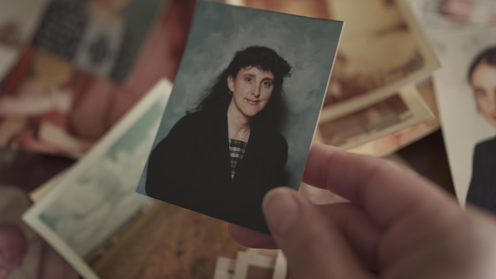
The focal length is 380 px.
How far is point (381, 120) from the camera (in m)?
0.21
